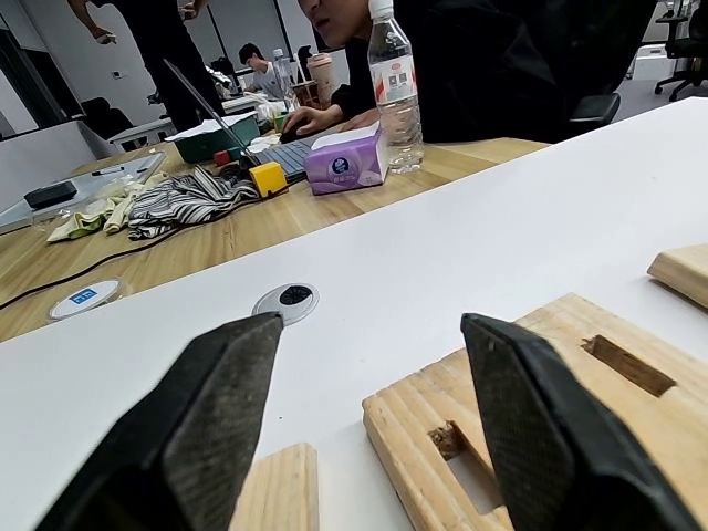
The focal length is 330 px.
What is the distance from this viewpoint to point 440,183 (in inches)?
18.72

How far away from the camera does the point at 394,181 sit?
0.518 metres

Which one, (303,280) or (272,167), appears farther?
(272,167)

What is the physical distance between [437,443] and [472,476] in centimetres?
1.9

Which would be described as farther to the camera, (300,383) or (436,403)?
(300,383)

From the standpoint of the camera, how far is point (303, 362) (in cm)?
22.8

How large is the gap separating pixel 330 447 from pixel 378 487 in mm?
33

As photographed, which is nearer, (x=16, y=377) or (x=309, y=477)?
(x=309, y=477)

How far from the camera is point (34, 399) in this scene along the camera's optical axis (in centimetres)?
25.4

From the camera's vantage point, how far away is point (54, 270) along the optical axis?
1.640ft

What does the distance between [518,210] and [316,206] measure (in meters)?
0.284

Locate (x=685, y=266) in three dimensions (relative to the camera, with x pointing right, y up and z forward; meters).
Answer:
(0.194, 0.015, 0.201)

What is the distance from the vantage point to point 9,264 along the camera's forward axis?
22.28 inches

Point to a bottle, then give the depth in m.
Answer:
[396, 83], 0.487 m

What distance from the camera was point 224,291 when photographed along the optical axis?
0.327m

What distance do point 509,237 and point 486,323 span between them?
241 mm

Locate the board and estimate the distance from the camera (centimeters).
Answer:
(597, 403), 5.9 centimeters

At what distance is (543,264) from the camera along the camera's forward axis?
0.848ft

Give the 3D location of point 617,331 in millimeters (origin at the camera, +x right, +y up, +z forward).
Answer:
(125, -20, 165)
